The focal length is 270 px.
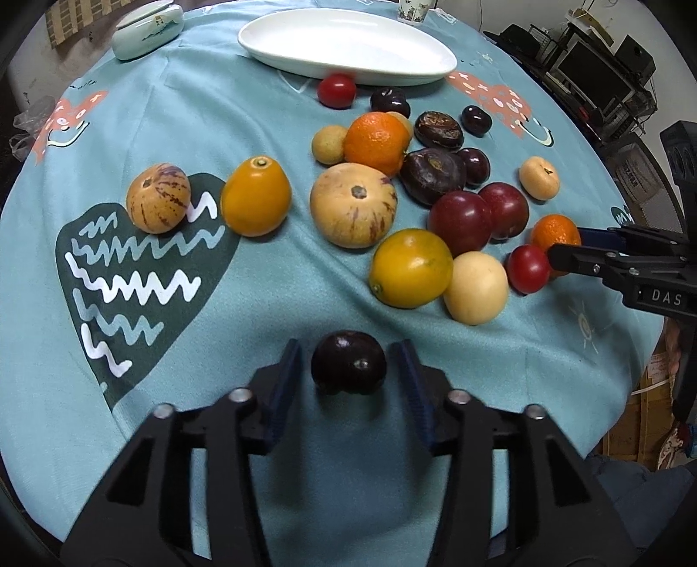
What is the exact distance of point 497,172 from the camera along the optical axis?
19.9cm

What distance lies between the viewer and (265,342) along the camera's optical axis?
0.120 metres

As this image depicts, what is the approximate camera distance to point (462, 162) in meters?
0.162

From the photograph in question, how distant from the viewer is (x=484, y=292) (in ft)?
0.389

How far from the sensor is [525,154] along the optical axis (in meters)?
0.223

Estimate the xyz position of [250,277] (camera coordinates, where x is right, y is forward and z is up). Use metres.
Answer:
(-0.050, 0.130, 0.000)

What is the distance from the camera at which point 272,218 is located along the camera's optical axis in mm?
124

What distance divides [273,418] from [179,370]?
71 millimetres

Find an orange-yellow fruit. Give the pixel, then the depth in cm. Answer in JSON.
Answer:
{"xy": [256, 203], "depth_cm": 11.5}

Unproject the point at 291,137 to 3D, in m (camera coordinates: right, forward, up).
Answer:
(-0.041, 0.170, 0.099)

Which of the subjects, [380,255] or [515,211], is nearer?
[380,255]

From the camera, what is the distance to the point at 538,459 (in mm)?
44

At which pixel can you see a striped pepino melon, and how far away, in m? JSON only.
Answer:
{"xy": [158, 199], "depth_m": 0.109}

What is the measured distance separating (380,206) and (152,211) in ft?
0.388

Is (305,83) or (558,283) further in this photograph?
(305,83)

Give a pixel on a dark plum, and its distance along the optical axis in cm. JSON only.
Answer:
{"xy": [349, 367], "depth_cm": 10.3}

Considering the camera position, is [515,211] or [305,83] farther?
[305,83]

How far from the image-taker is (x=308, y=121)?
0.179 m

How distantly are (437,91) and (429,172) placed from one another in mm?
163

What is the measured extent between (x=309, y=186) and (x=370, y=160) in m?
0.040
